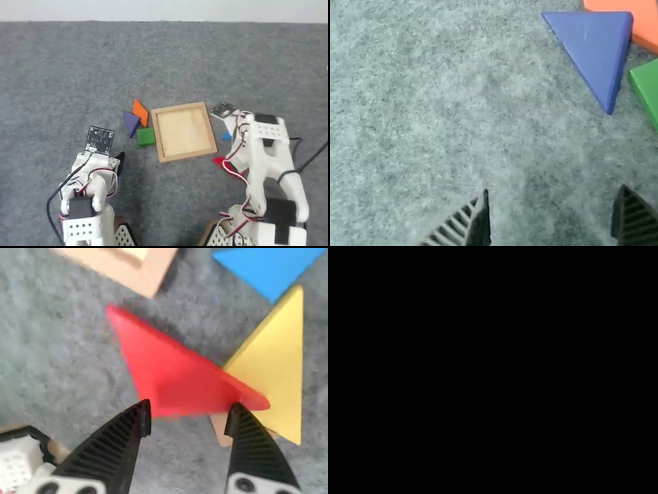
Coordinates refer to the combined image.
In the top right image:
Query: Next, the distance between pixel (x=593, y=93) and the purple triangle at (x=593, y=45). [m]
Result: Taking depth into account, pixel (x=593, y=93) and the purple triangle at (x=593, y=45) are 0.023 m apart.
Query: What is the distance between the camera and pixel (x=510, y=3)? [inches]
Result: The depth of pixel (x=510, y=3) is 8.2 in.
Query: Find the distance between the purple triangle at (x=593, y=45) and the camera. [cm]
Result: Looking through the camera, the purple triangle at (x=593, y=45) is about 16.9 cm away.
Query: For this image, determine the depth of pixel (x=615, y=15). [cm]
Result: The range from the camera to pixel (x=615, y=15) is 16.8 cm.
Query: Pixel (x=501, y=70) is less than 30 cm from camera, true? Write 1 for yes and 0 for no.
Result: 1
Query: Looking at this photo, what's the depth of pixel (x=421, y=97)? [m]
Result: The range from the camera to pixel (x=421, y=97) is 0.198 m.
